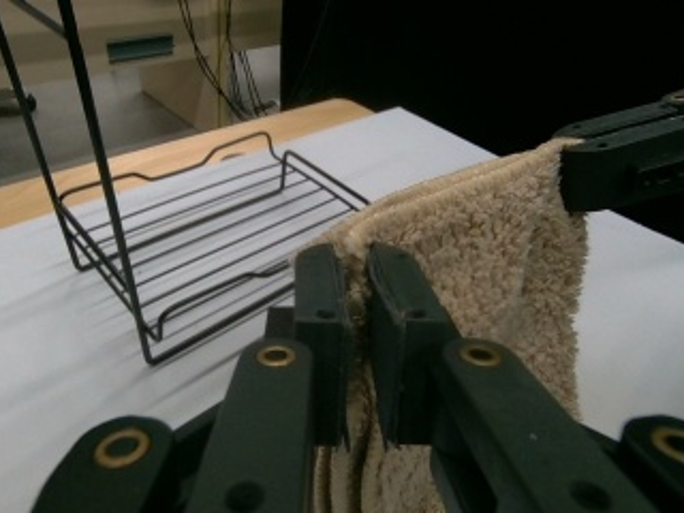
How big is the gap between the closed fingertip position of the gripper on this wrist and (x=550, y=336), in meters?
0.10

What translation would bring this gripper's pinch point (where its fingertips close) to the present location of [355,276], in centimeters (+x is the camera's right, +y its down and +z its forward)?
(0.3, -0.3, -1.7)

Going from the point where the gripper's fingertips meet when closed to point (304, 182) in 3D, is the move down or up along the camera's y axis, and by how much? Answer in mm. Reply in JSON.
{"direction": "up", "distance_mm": 82}

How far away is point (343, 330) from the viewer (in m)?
0.08

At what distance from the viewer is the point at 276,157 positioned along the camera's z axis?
49.2 cm

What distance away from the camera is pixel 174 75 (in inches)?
69.11

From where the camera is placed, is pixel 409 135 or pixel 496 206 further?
pixel 409 135

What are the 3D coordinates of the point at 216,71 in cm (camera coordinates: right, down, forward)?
(-43.1, -63.6, 156.0)

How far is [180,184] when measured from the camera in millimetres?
431

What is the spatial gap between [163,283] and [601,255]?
386mm

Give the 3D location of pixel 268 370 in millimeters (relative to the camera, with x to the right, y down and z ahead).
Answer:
(-11, 17, 67)

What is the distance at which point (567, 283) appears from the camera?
0.17 metres

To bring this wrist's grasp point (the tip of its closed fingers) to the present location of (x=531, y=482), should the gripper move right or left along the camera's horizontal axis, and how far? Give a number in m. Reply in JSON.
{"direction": "right", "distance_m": 0.019}

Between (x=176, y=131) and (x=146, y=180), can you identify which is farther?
(x=176, y=131)

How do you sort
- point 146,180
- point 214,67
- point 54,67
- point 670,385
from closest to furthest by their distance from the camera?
point 670,385, point 146,180, point 54,67, point 214,67

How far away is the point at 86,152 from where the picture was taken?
153.1cm

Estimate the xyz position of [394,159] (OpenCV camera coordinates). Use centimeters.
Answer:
(5.9, -11.2, 53.9)

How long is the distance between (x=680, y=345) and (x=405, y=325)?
0.39 metres

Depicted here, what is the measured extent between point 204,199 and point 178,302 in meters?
0.13

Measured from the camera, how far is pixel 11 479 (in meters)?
0.21

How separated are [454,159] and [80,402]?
1.517ft

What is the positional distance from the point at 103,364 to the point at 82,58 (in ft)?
0.60

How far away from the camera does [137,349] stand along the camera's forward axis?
0.930ft

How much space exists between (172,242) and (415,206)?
0.29 metres

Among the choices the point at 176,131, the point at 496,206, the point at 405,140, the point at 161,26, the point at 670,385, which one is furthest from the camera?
the point at 176,131

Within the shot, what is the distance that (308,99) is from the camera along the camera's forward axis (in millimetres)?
1528

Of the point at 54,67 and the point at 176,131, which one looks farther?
the point at 176,131
